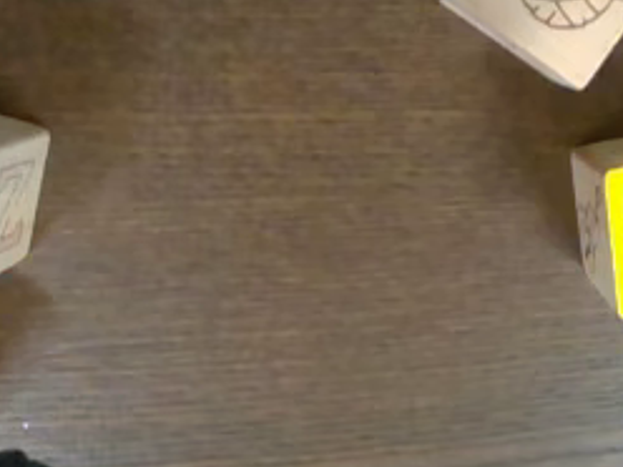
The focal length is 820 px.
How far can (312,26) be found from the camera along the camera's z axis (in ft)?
0.575

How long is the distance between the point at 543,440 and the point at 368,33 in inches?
4.10

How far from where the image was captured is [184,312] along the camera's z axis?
0.194 m

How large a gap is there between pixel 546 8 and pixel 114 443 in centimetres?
13.9

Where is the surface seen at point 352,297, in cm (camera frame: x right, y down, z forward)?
(1.0, 1.5, 18.8)

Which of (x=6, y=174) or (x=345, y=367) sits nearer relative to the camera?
(x=6, y=174)

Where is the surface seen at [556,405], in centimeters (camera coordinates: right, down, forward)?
(5.9, 4.1, 18.9)

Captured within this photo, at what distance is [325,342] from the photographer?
0.192 meters

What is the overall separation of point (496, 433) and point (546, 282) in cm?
3.9

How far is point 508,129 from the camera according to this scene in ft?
0.576

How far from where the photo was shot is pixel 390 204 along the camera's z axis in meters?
0.182

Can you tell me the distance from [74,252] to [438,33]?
94 millimetres

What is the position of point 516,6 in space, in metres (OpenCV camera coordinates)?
(0.037, -0.041, 0.140)

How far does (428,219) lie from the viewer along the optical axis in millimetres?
182

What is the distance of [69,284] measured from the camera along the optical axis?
0.195 metres

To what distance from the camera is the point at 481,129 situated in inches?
6.93

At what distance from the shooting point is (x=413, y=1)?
17.1cm

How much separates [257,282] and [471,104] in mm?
63

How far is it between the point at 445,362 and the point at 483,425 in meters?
0.019
